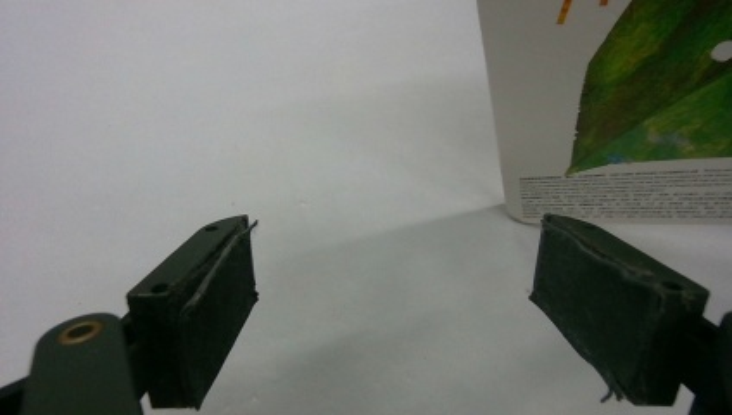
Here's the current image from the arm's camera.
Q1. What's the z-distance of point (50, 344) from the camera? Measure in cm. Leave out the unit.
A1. 5.1

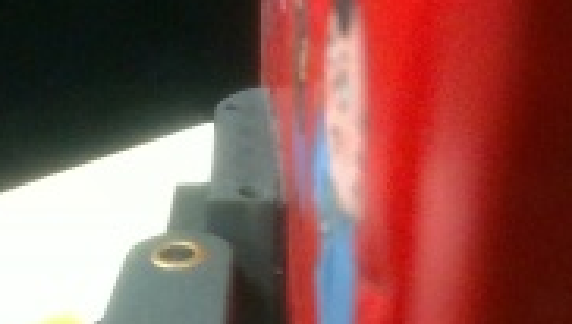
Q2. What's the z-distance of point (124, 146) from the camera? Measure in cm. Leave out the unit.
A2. 149.9

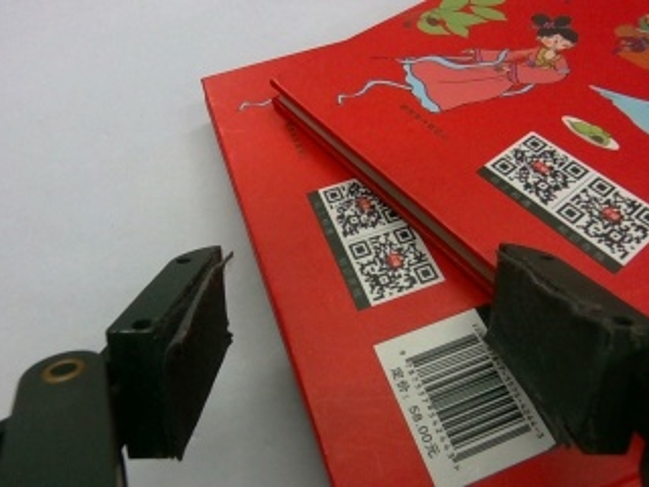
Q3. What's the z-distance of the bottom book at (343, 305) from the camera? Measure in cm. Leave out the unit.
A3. 10.2

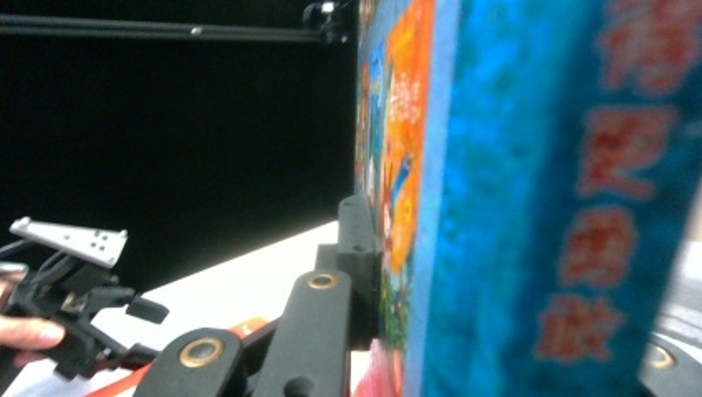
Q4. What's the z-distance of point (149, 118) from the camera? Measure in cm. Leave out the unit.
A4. 109.8

